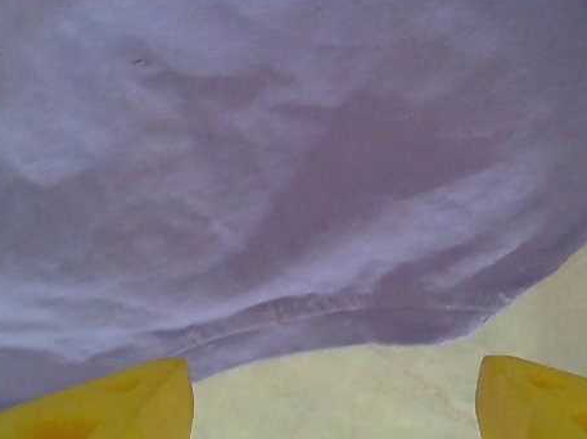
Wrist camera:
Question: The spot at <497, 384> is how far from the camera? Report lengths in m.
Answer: 0.082

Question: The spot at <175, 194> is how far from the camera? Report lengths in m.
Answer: 0.198

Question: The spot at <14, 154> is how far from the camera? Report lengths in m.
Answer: 0.202

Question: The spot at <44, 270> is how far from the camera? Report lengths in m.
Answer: 0.214

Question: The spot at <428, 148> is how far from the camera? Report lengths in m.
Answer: 0.181

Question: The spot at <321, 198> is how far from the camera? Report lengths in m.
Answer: 0.191

